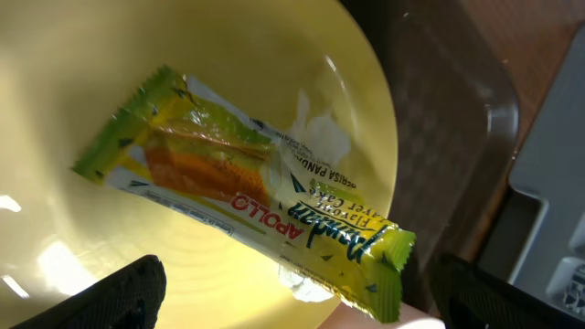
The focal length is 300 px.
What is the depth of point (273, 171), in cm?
11.8
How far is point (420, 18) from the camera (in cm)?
16.5
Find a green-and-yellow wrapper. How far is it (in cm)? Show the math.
Pixel: (179, 150)
Edges: (113, 115), (406, 258)
Size in the image = √((406 − 113)² + (258 − 115)²) = 326 px
True size ≈ 13.0 cm
Distance from the camera = focal length × true size / size in the image = 300 × 13.0 / 326 = 12.0 cm
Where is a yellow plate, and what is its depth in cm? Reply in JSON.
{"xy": [265, 48], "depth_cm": 12.4}
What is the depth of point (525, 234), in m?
0.245
